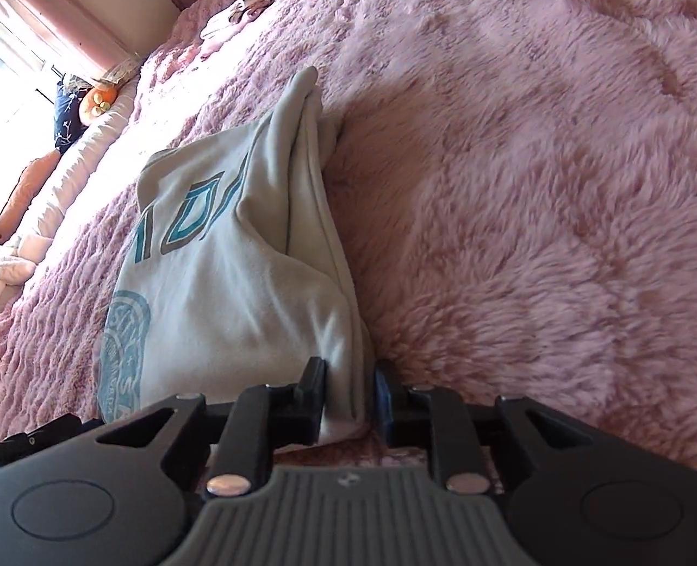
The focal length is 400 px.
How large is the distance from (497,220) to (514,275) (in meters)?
0.030

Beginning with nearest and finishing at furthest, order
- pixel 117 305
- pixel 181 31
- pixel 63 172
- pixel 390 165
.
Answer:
pixel 390 165 < pixel 117 305 < pixel 63 172 < pixel 181 31

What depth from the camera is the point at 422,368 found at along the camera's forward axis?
0.488 feet

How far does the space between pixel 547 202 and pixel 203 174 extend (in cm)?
30.8

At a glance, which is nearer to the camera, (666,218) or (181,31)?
(666,218)

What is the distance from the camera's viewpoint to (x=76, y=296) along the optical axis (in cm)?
50.7

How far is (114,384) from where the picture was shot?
0.238 m

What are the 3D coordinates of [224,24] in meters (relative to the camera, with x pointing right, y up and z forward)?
(-0.416, 0.860, 1.120)

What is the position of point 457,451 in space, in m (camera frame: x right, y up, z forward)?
(0.020, -0.031, 0.068)

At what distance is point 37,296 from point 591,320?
3.321ft

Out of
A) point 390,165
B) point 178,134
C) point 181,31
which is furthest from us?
point 181,31

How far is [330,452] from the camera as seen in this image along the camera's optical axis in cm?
14.1

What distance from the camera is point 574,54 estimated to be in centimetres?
17.9

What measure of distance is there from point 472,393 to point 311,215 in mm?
121

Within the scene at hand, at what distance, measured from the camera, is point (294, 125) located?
0.788 ft

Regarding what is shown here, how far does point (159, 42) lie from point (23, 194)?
0.981 m

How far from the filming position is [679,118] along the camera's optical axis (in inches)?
4.75

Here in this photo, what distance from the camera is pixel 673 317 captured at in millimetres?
99

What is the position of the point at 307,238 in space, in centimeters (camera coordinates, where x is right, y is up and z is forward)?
(-2.0, 2.2, 20.0)

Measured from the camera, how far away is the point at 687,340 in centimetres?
9.2

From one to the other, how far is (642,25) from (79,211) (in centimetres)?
120.2

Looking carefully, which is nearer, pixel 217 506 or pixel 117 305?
pixel 217 506
